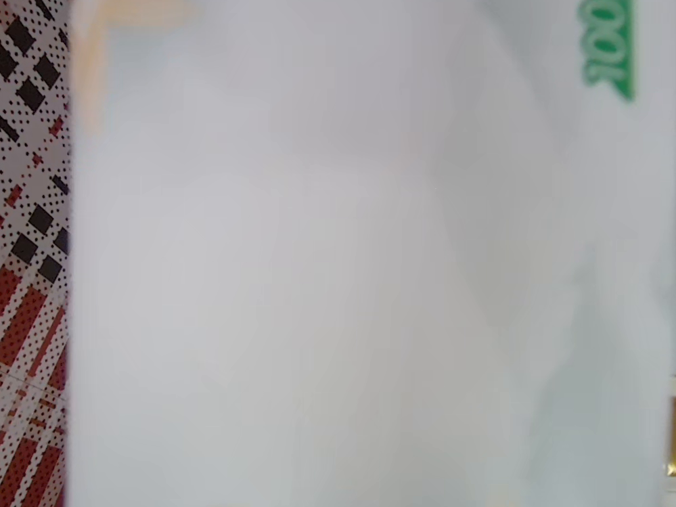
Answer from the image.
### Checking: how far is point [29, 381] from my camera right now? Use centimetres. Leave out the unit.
44.9

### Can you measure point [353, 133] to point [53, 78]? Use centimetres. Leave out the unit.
50.7

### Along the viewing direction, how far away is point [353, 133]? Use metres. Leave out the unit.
0.056

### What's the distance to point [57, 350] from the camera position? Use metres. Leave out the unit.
0.480

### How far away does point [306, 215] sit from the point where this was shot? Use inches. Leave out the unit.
2.2

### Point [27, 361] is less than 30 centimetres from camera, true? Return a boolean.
false

